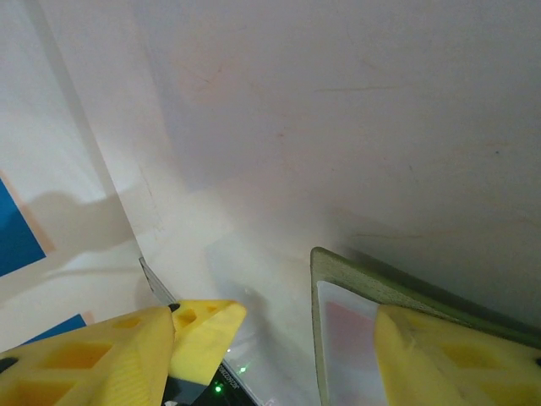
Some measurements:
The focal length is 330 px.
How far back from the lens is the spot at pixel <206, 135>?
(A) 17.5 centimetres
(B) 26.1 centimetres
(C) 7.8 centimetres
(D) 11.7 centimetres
(A) 17.5 centimetres
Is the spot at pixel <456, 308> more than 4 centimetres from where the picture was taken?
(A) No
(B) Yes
(B) Yes
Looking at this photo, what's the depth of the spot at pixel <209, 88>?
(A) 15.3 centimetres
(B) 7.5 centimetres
(A) 15.3 centimetres
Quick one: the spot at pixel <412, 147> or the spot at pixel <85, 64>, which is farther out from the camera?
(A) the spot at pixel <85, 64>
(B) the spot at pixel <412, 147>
(A) the spot at pixel <85, 64>
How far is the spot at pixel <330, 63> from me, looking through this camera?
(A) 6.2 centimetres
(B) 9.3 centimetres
(B) 9.3 centimetres
